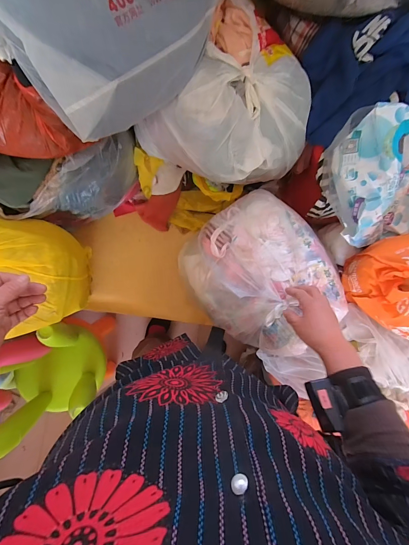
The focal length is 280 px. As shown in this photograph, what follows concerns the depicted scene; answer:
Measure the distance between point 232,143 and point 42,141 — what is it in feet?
1.103

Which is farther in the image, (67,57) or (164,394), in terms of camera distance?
(67,57)

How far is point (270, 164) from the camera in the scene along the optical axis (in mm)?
593

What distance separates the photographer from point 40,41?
363 millimetres

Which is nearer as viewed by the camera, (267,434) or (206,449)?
(206,449)

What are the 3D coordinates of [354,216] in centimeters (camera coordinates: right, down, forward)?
(31.8, -11.8, 58.3)

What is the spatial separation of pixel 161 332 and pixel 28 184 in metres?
0.864

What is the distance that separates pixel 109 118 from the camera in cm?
46.3

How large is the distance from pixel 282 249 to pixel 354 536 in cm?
45.4

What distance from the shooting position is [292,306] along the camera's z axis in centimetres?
56.1

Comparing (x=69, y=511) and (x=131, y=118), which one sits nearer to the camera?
(x=69, y=511)

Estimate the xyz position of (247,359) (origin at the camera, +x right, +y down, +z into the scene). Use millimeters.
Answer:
(191, 381, 1207)

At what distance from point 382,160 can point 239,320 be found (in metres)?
0.426

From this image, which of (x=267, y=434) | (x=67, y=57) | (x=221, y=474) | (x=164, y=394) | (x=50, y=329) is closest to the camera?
(x=221, y=474)

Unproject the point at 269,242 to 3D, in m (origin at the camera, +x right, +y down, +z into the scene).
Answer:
(0.135, -0.062, 0.575)

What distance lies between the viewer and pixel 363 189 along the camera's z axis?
21.64 inches

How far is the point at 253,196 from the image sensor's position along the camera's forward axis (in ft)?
1.995

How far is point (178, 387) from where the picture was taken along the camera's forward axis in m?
0.272

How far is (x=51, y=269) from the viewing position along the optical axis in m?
0.582

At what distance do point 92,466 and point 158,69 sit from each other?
0.537 metres

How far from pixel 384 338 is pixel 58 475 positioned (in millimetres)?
701

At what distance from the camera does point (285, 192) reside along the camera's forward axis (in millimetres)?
805

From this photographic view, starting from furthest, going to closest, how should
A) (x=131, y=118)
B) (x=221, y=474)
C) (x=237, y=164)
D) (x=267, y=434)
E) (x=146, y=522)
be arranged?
(x=237, y=164), (x=131, y=118), (x=267, y=434), (x=221, y=474), (x=146, y=522)
